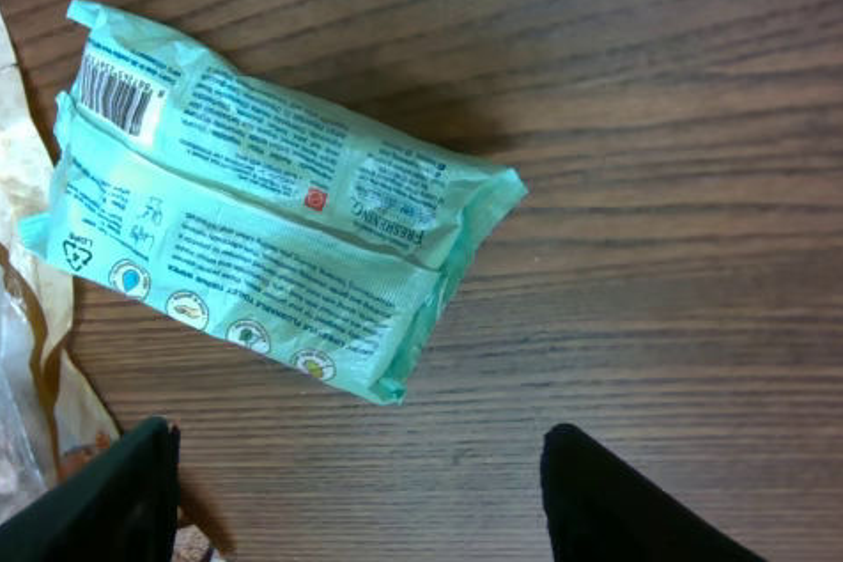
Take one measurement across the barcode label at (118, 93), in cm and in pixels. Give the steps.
True size ≈ 1.3 cm
Edge pixels: (107, 119), (128, 72)
Apparent size = √((128 − 107)² + (119 − 72)²) = 51 px
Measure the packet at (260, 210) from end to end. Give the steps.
True size ≈ 12.4 cm
Edge pixels: (55, 125), (454, 291)
Apparent size = √((454 − 55)² + (291 − 125)²) = 432 px
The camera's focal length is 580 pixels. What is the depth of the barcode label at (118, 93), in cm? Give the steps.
Distance = focal length × true size / apparent size = 580 × 1.3 / 51 = 14.8 cm
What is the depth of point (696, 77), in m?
0.15
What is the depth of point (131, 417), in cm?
20.7
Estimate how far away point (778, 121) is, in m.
0.15
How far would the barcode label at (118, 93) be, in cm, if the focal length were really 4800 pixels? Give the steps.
Distance = focal length × true size / apparent size = 4800 × 1.3 / 51 = 122.4 cm
